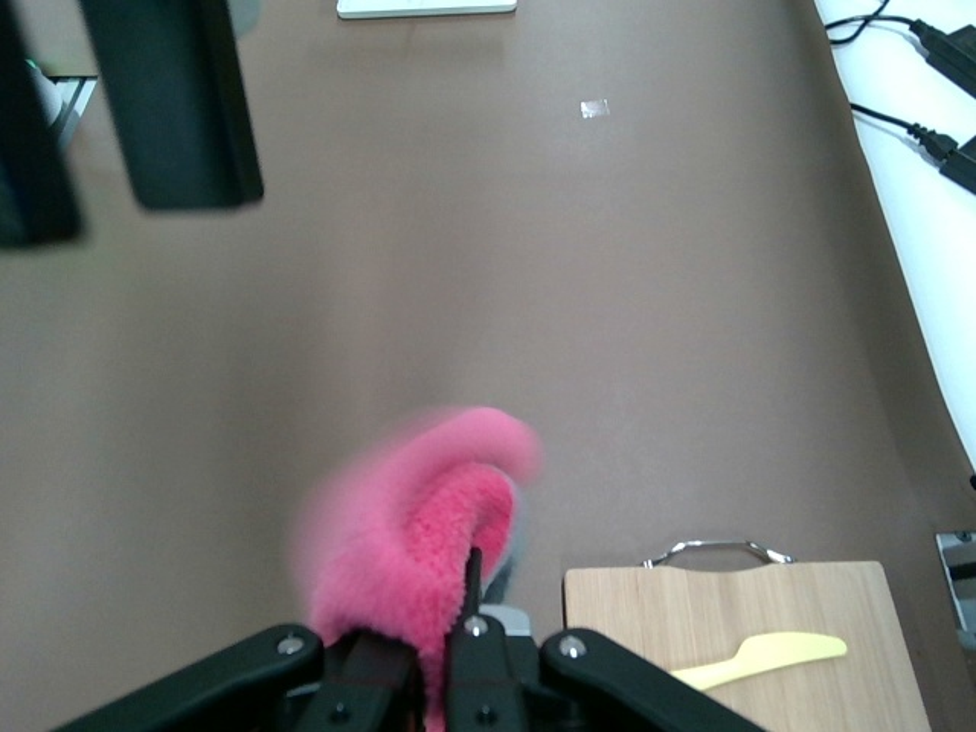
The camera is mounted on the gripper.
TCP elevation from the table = 31.3 cm.
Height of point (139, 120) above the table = 38.1 cm.
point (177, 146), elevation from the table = 37.5 cm.
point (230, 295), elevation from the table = 0.0 cm.
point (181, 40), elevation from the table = 39.6 cm.
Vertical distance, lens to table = 48.5 cm.
